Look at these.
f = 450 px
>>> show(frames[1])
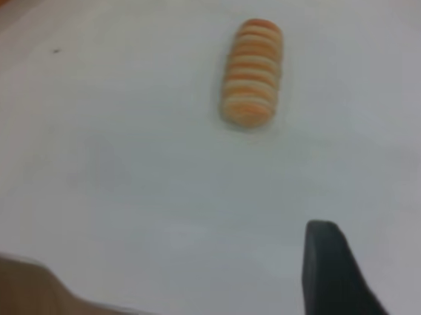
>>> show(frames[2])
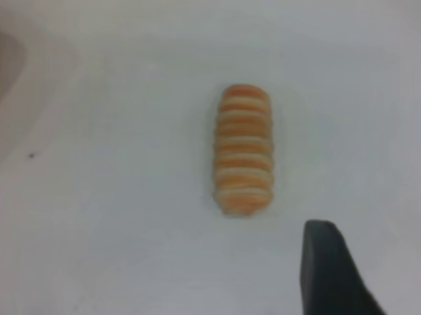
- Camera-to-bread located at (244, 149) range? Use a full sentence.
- Along the camera's viewing axis, the bread located at (244, 149) is 46.2 cm out.
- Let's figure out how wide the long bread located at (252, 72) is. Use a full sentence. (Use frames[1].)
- Side to side, the width of the long bread located at (252, 72) is about 6.3 cm.
